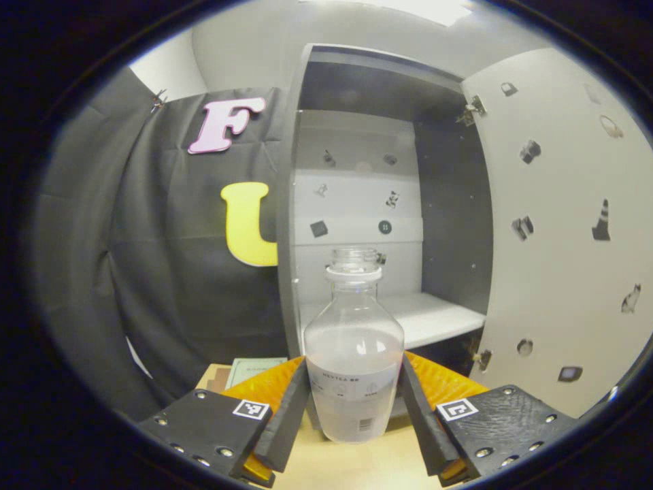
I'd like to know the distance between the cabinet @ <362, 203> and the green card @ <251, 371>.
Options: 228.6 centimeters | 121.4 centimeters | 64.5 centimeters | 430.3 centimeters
64.5 centimeters
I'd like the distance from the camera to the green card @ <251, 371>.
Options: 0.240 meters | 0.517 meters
0.517 meters
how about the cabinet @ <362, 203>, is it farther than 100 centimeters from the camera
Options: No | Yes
No
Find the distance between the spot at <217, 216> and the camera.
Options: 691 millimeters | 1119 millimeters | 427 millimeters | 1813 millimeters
691 millimeters
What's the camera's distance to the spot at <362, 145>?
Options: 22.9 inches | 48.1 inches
22.9 inches
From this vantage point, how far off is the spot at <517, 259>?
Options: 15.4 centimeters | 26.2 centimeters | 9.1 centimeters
26.2 centimeters
